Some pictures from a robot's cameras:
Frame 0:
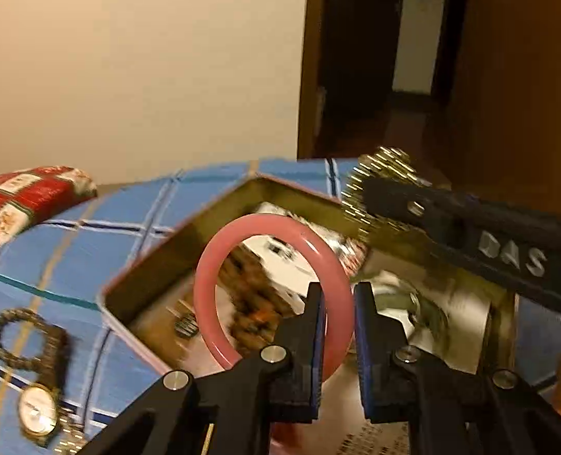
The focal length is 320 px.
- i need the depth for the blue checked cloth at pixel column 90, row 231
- 24.6 cm
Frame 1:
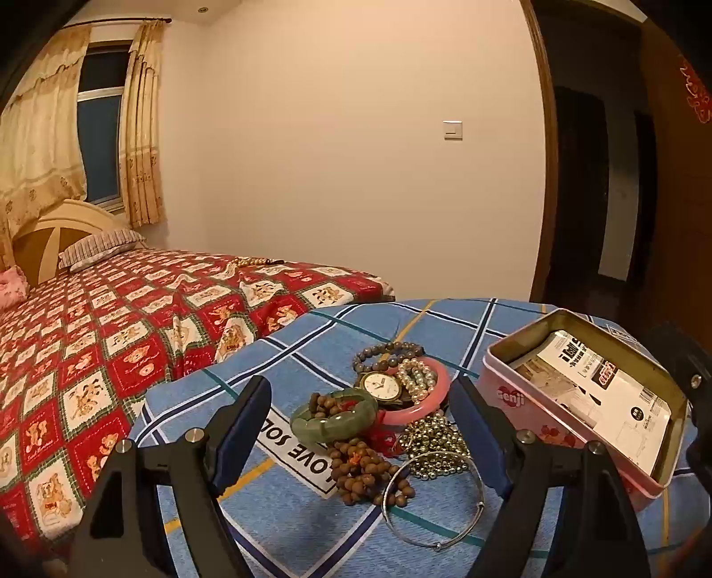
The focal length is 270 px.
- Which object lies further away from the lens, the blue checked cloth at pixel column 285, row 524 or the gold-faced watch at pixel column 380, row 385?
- the gold-faced watch
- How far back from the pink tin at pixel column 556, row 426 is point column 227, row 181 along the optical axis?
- 155.3 cm
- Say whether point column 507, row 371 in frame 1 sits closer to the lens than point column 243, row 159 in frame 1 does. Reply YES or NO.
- YES
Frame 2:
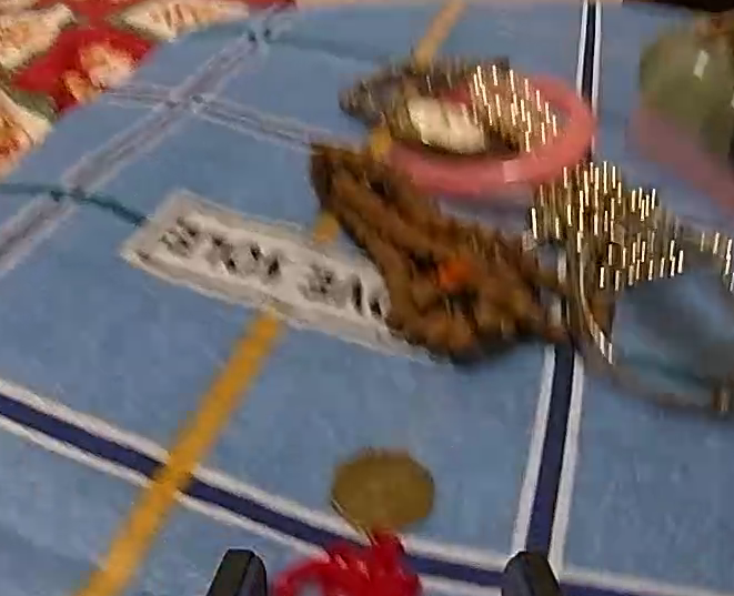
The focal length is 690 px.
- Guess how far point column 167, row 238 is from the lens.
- 19.5 cm
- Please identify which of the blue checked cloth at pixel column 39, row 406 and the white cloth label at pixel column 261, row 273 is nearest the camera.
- the blue checked cloth
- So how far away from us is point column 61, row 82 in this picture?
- 32.1 cm
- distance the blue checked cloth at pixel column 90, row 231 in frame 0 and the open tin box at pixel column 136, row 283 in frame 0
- 11.6 cm
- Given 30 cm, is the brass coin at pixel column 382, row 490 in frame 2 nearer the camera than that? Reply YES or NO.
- YES
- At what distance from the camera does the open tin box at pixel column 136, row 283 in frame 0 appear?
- 17.2 cm
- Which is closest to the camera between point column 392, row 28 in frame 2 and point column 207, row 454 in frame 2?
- point column 207, row 454 in frame 2
